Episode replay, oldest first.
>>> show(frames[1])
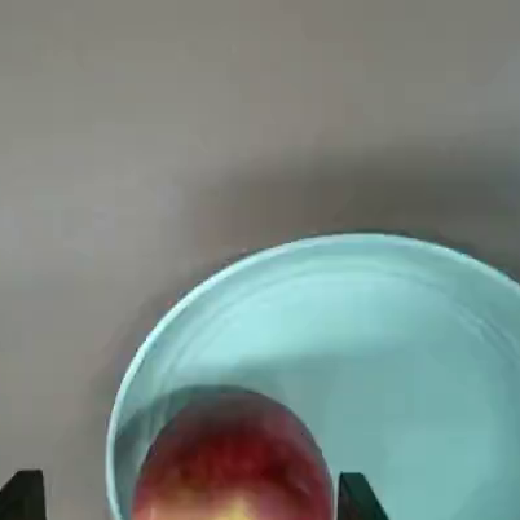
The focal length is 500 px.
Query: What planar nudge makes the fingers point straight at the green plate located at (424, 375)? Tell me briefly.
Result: It needs 0.096 meters right and 0.017 meters up.
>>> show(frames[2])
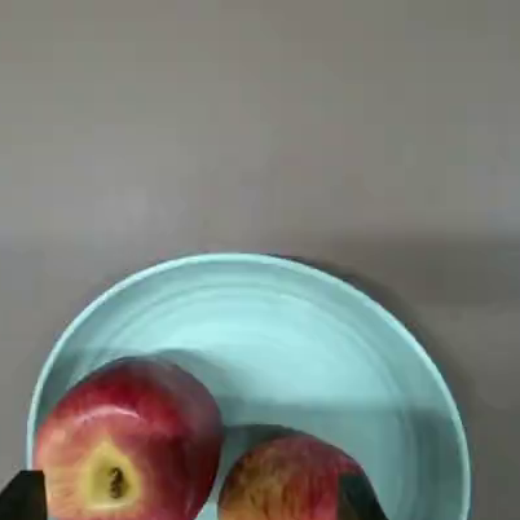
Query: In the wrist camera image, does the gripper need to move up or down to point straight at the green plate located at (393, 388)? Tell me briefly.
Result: Should be up.
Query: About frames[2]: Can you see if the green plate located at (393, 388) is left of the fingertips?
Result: No.
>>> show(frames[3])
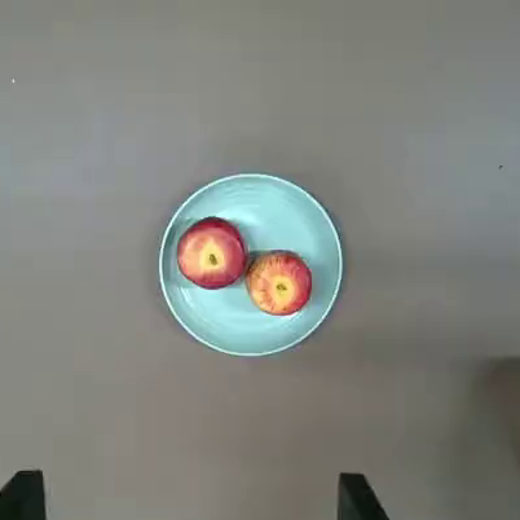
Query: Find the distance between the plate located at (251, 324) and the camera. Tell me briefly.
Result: Close to 0.579 meters.
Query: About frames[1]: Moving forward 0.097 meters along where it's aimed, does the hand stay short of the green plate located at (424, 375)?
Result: No.
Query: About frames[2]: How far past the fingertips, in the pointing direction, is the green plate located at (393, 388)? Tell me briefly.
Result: Looks like 0.068 meters.
